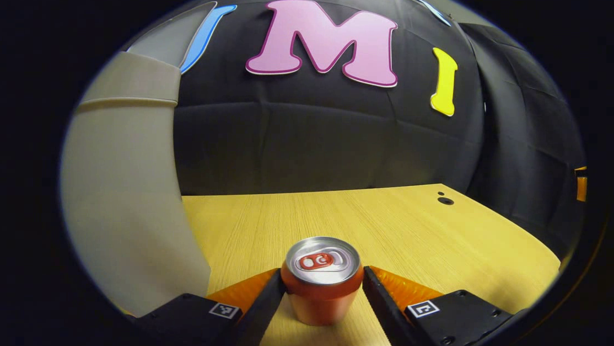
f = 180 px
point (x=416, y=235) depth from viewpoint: 0.286 m
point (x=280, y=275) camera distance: 0.119 m
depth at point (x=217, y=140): 0.381 m
